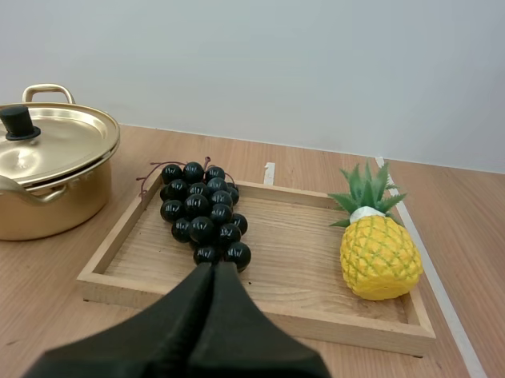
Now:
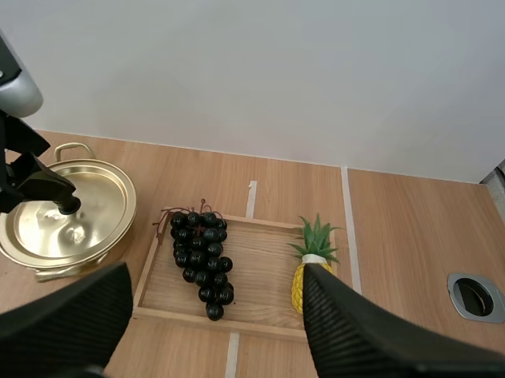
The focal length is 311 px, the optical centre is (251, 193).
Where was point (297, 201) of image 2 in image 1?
[327, 183]
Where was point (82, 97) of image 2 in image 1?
[76, 62]
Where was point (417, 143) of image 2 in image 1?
[468, 117]
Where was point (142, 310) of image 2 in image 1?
[99, 278]
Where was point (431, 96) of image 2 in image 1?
[486, 44]
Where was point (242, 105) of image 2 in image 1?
[259, 67]
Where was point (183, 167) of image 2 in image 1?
[184, 147]
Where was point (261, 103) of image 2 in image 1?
[282, 63]
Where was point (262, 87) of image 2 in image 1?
[284, 39]
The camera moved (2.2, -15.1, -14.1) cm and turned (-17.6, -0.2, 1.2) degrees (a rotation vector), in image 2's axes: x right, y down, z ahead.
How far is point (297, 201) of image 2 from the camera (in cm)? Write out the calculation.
Same point in image 1: (327, 183)
Lens distortion: small
Corrected for the turn = (327, 183) rotated by (17.6, 0.2, -1.2) degrees = (332, 81)
Disparity in y = 81 - 201 = -120 px
Pixels from centre = 81 - 193 = -112 px
Depth = (focal length * move down - pixels from centre * move ahead) / disparity = (311 * (-15.1) - (-112) * (-14.1)) / (-120) = (-4696.1 - 1579.2) / (-120) = -6275.3 / (-120) = 52.3 cm
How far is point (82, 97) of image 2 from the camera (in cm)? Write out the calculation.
Same point in image 1: (76, 62)
Lens distortion: small
Corrected for the turn = (76, 62) rotated by (17.6, 0.2, -1.2) degrees = (37, -67)
Disparity in y = -67 - 97 = -164 px
Pixels from centre = -67 - 193 = -260 px
Depth = (focal length * move down - pixels from centre * move ahead) / disparity = (311 * (-15.1) - (-260) * (-14.1)) / (-164) = (-4696.1 - 3666) / (-164) = -8362.1 / (-164) = 51.0 cm
